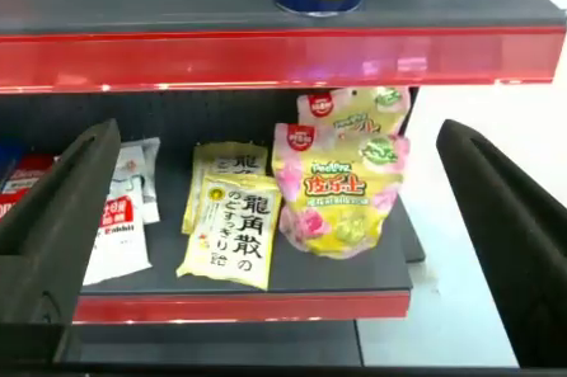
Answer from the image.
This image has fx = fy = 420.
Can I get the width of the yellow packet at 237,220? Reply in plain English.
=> That'd be about 11.7 cm.
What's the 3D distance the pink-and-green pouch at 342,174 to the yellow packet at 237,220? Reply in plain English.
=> They're about 18.9 cm apart.
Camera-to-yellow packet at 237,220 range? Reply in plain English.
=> Maybe 64.9 cm.
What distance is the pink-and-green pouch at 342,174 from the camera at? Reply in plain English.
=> It's about 54.7 cm away.
